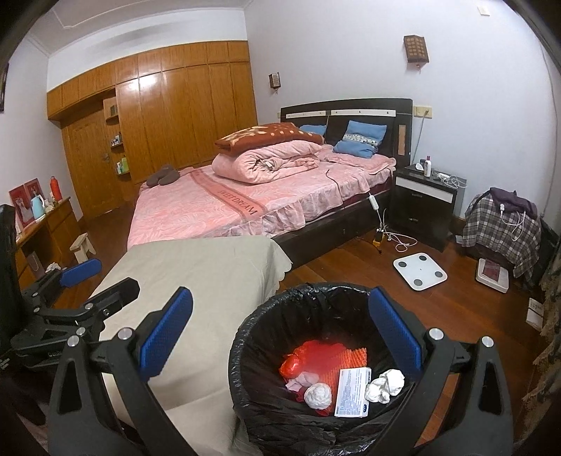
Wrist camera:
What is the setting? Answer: A bedroom
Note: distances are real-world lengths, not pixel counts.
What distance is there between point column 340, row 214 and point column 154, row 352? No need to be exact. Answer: Around 1.34m
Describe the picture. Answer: Black gripper arms with blue pads reach around a black-lined bin holding a few items, in a bedroom with a pink-covered bed, wooden wardrobes and a cloth-covered surface.
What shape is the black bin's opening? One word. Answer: Round
